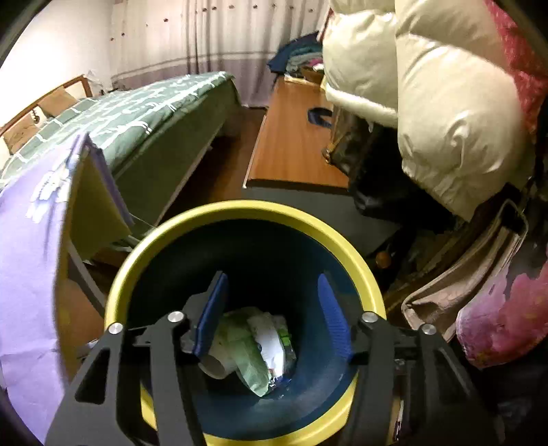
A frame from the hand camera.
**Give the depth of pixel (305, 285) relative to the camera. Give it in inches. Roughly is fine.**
Roughly 10 in.

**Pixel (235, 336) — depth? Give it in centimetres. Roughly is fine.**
Roughly 29 cm.

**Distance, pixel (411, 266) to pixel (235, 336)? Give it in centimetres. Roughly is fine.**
Roughly 36 cm.

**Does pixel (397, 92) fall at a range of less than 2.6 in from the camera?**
No.

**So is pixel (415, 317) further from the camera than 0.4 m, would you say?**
No.

